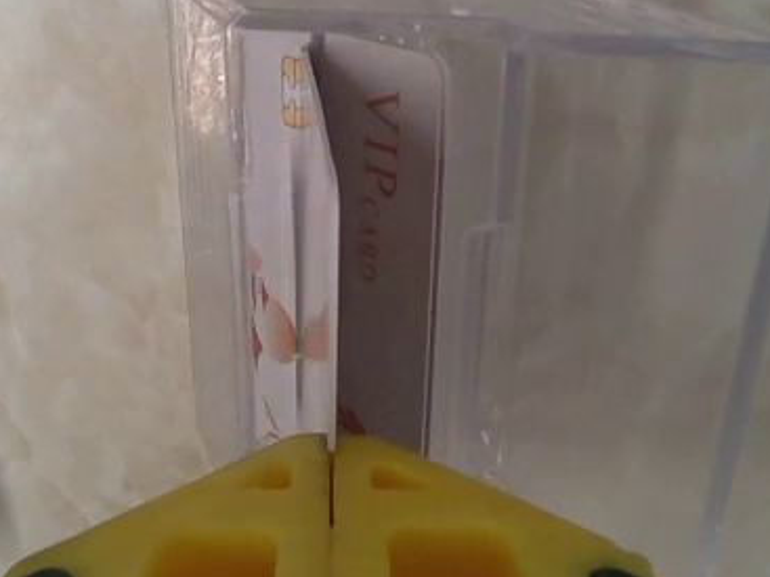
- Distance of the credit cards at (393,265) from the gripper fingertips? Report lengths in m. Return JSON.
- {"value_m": 0.038}
